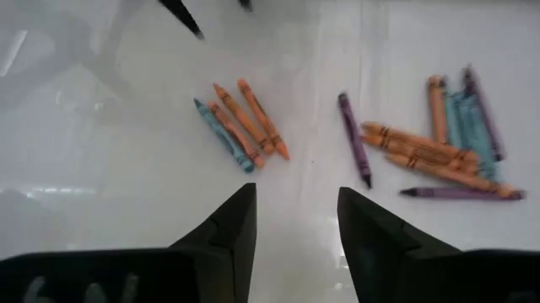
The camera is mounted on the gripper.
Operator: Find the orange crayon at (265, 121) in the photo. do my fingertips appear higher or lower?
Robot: In the photo, the fingertips appear lower than the orange crayon at (265, 121).
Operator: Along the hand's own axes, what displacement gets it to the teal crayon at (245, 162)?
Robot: Shift 1.3 inches left, 1.5 inches down and 4.8 inches forward.
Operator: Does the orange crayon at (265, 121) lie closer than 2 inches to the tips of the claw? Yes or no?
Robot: no
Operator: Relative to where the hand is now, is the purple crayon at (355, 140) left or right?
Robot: Hmm, right.
